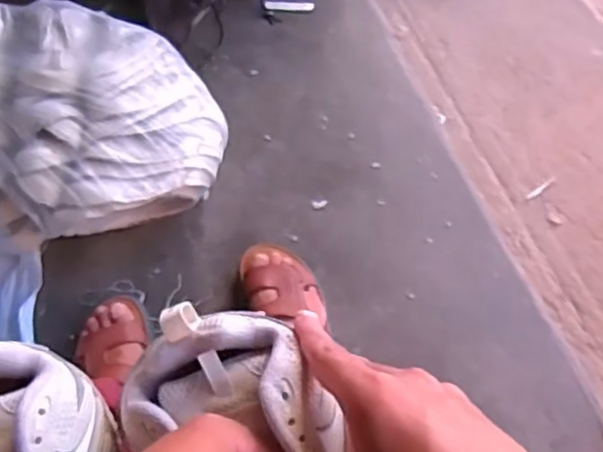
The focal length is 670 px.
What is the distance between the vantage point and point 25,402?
35.5 centimetres

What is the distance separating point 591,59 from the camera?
117.3 centimetres

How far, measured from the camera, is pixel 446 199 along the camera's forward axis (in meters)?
1.010

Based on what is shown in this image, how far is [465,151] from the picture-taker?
107.5 cm

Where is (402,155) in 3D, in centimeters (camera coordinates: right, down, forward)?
(15.4, -11.0, 105.1)

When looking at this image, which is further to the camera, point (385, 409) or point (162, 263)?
point (162, 263)

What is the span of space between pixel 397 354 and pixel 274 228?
9.86 inches

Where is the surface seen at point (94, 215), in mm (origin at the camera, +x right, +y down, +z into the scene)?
(-271, -14, 858)

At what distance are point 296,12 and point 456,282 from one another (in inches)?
22.17

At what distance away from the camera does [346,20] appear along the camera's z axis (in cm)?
118.5

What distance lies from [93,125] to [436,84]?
571 millimetres

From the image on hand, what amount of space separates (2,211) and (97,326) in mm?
203

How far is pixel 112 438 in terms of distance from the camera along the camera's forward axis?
411mm

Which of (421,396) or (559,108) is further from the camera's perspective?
(559,108)

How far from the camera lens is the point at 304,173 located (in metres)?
1.042

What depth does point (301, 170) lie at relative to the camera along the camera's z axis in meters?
1.044

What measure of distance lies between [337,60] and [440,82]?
6.94 inches

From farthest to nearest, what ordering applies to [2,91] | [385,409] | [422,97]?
1. [422,97]
2. [2,91]
3. [385,409]

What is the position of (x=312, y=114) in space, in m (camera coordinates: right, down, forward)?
(0.016, -0.183, 1.091)

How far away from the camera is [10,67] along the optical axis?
90.9 cm

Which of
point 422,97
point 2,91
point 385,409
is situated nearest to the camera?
point 385,409

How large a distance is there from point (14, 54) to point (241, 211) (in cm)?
40.4

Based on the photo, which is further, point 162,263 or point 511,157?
point 511,157
